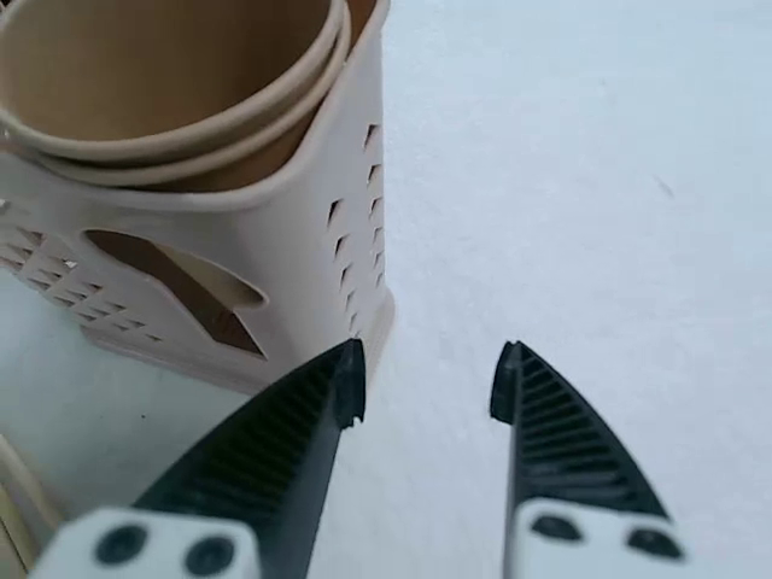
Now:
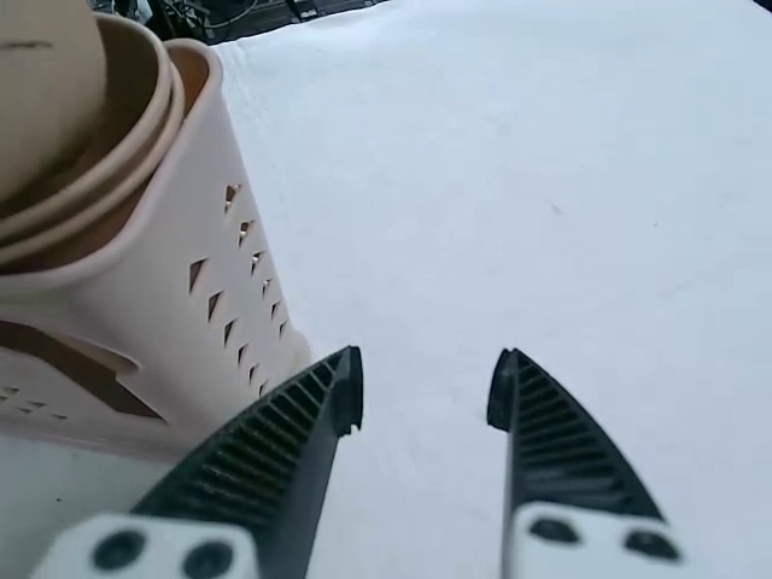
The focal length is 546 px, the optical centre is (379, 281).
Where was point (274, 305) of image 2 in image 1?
[377, 255]
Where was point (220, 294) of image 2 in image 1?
[345, 238]
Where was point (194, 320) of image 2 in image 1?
[323, 260]
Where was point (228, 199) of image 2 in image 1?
[367, 139]
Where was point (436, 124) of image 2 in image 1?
[543, 84]
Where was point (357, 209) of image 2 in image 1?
[452, 166]
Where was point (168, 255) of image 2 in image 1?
[318, 190]
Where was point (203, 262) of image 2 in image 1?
[338, 202]
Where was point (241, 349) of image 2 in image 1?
[350, 295]
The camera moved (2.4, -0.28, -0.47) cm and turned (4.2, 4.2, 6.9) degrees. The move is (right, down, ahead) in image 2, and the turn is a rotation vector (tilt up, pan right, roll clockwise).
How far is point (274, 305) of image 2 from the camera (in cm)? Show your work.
In image 1: (377, 255)
Lens distortion: small
Without the rotation = (377, 255) rotated by (-4.2, -4.2, -6.9) degrees = (336, 298)
Parallax in x = 336 - 274 = 62 px
Pixels from centre = 336 - 379 = -43 px
Depth = (focal length * move right - pixels from centre * move ahead) / parallax = (546 * 2.4 - (-43) * (-0.47)) / 62 = (1310.4 - 20.21) / 62 = 1290.19 / 62 = 20.8 cm
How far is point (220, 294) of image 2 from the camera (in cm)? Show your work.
In image 1: (345, 238)
Lens distortion: small
Without the rotation = (345, 238) rotated by (-4.2, -4.2, -6.9) degrees = (302, 285)
Parallax in x = 302 - 220 = 82 px
Pixels from centre = 302 - 379 = -77 px
Depth = (focal length * move right - pixels from centre * move ahead) / parallax = (546 * 2.4 - (-77) * (-0.47)) / 82 = (1310.4 - 36.19) / 82 = 1274.21 / 82 = 15.5 cm
